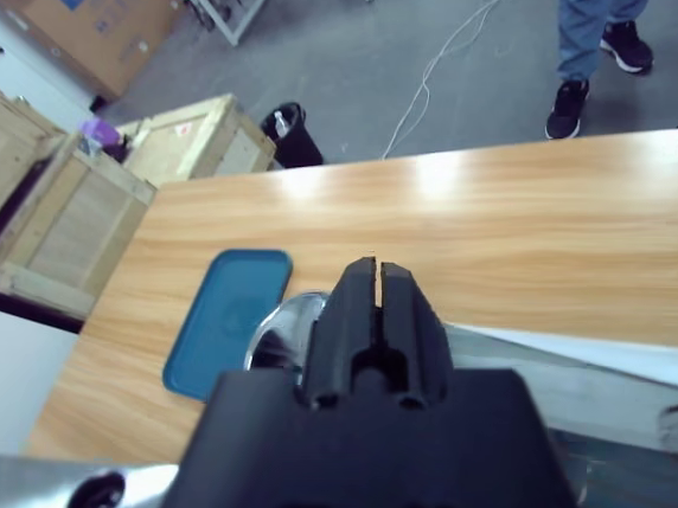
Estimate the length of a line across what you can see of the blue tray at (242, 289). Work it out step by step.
Real span ≈ 23.5 cm
Edges: (192, 397), (260, 250)
Apparent span = √((260 − 192)² + (397 − 250)²) = 162 px
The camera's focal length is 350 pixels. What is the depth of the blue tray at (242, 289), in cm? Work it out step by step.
Depth = focal length × real span / apparent span = 350 × 23.5 / 162 = 50.8 cm
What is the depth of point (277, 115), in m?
1.63
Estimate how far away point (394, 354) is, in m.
0.07
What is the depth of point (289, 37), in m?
2.54
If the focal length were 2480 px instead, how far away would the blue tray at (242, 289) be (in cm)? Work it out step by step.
Depth = focal length × real span / apparent span = 2480 × 23.5 / 162 = 359.8 cm
